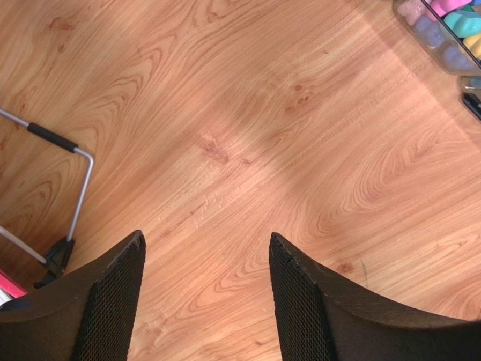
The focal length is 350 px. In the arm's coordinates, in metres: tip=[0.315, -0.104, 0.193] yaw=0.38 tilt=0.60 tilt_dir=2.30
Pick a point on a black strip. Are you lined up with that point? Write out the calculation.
Black strip: pixel (35, 129)
Where the gripper would land if it went straight down: (253, 153)
Offset right in the picture ≈ -0.221 m
Offset up in the picture ≈ 0.016 m
Picture right, in the arm's axes = (cos(yaw), sin(yaw)) = (cos(0.38), sin(0.38)) = (0.929, 0.371)
Picture up, in the arm's axes = (-sin(yaw), cos(yaw)) = (-0.371, 0.929)
Move = offset right * picture right + offset up * picture up = -0.221 * (0.929, 0.371) + 0.016 * (-0.371, 0.929) = (-0.211, -0.067) m
Target = tip + move = (0.315, -0.104) + (-0.211, -0.067) = (0.104, -0.171) m
Length of the move = sqrt((-0.211)^2 + (-0.067)^2) = 0.221 m
Lined up (within 0.02 m)? 0.221 >= 0.02, so no
